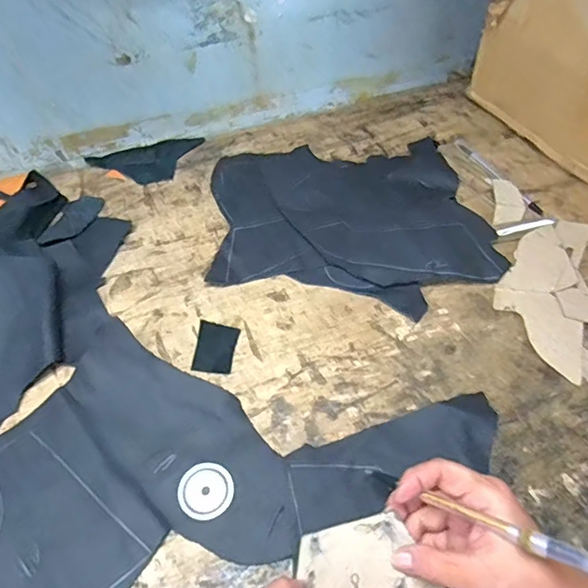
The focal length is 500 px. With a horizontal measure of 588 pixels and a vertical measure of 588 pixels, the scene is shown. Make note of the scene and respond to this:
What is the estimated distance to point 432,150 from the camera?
63.0 centimetres

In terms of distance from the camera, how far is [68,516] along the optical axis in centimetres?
36.4

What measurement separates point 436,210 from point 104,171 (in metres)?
0.394

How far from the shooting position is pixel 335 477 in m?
0.383

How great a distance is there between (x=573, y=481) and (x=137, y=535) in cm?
33.0

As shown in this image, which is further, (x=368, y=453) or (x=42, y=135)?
(x=42, y=135)

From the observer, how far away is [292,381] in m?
0.437

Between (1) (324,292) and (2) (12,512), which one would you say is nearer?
(2) (12,512)

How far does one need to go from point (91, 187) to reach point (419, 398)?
0.438m

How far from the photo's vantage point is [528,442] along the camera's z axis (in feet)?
1.332

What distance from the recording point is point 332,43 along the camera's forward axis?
641 mm

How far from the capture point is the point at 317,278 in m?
0.507

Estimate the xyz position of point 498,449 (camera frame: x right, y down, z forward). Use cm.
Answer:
(16.4, 12.4, 40.2)

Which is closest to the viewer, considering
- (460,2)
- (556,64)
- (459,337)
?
(459,337)

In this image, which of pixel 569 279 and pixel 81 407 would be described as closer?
pixel 81 407

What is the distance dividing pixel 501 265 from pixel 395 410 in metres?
0.201

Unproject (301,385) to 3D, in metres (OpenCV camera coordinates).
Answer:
(0.007, 0.079, 0.435)

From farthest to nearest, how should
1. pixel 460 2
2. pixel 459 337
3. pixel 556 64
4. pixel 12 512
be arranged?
pixel 460 2
pixel 556 64
pixel 459 337
pixel 12 512

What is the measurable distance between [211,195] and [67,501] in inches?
13.71

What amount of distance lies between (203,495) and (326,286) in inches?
8.94

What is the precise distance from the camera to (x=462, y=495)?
32.0cm

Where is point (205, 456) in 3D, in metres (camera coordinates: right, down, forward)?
(-0.069, 0.127, 0.391)

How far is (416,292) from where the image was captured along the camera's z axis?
1.622 feet
